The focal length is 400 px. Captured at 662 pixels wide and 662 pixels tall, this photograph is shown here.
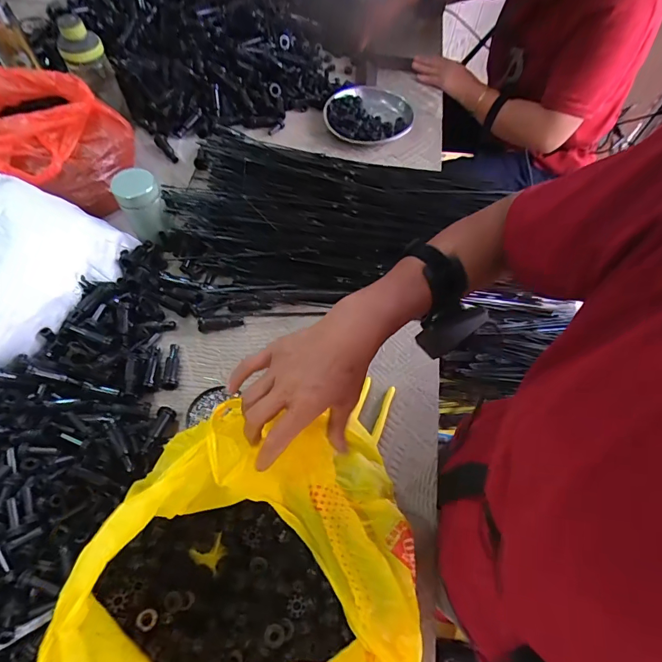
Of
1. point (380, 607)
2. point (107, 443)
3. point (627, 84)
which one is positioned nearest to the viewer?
point (380, 607)

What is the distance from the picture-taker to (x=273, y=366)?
1.126 ft

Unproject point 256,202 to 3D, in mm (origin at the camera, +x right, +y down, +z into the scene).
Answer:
(-121, -208, 650)

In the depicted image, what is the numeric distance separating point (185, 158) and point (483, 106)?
715 millimetres

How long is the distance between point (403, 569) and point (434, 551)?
124 mm

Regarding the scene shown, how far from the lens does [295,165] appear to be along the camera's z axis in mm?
686

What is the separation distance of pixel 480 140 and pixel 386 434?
887 mm

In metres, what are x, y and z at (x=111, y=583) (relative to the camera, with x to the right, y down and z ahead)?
(-0.214, 0.246, 0.393)

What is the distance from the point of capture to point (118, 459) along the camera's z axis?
48.7cm

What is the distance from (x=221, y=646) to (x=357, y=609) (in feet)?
0.507

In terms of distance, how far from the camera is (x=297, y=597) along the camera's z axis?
412 millimetres

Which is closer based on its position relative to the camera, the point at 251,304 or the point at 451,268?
the point at 451,268

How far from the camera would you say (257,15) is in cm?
93.9

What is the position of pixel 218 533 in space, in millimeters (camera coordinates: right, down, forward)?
(-122, 219, 436)

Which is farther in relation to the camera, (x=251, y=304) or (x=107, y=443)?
(x=251, y=304)

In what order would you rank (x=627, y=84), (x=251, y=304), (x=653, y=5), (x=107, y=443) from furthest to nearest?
(x=627, y=84), (x=653, y=5), (x=251, y=304), (x=107, y=443)

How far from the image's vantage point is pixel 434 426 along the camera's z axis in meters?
0.547

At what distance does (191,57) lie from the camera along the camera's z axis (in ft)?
2.694

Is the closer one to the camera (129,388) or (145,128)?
(129,388)

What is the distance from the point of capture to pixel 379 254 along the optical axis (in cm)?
64.6

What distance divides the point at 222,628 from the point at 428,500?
0.265 m

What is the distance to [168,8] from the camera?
3.060 feet

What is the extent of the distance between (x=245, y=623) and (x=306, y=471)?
170mm
